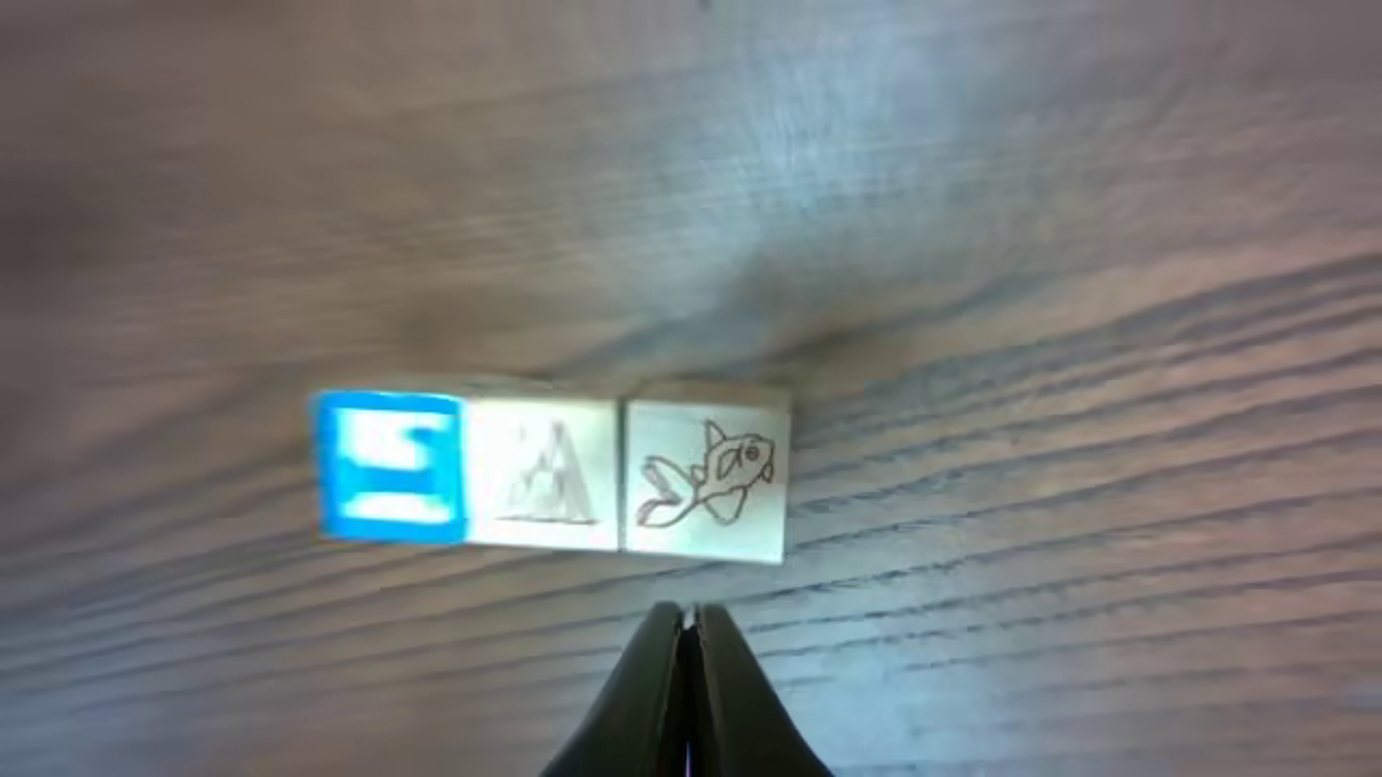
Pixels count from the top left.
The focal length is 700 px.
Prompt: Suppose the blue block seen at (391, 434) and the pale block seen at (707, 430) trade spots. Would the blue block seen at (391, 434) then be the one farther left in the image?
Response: no

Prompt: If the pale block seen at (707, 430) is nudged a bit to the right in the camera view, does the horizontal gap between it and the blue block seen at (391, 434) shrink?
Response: no

